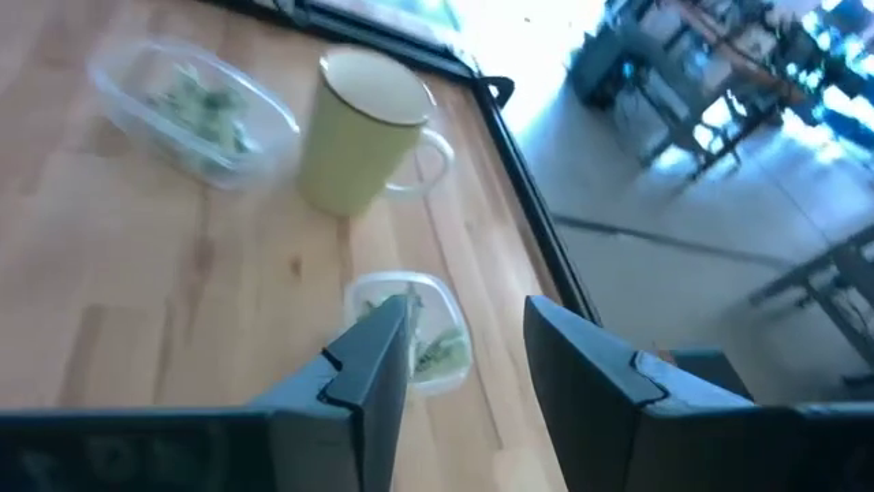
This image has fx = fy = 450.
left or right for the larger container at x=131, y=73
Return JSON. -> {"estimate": "left"}
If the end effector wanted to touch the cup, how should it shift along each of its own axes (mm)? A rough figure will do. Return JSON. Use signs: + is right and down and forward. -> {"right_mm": -57, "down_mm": -38, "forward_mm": 262}
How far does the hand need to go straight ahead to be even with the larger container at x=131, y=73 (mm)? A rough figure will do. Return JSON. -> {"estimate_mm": 284}
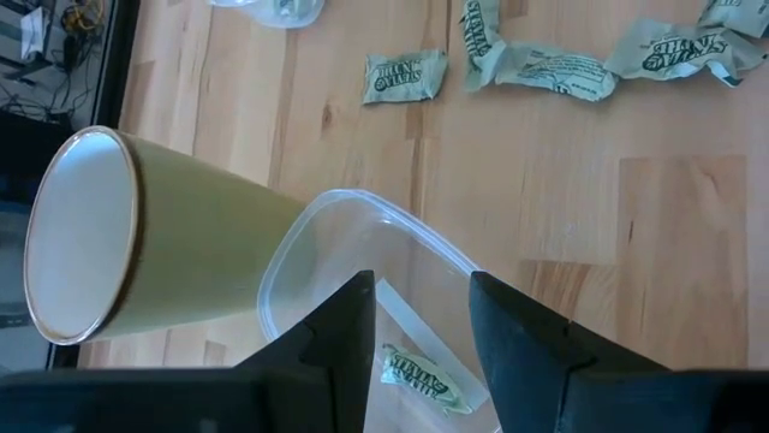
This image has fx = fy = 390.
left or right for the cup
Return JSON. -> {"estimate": "left"}
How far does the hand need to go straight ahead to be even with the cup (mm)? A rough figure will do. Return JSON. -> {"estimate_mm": 46}
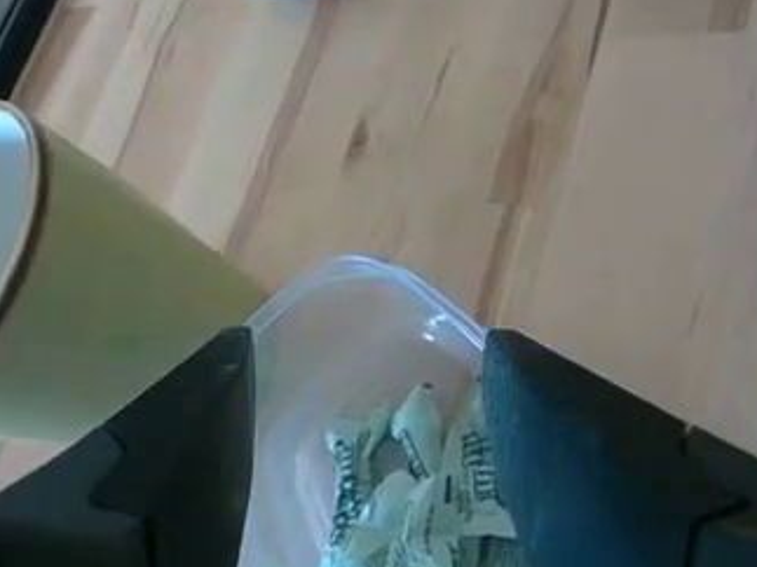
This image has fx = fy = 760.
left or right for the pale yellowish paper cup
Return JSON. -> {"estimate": "left"}
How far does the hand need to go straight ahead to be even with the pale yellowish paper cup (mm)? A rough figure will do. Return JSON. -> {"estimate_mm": 74}
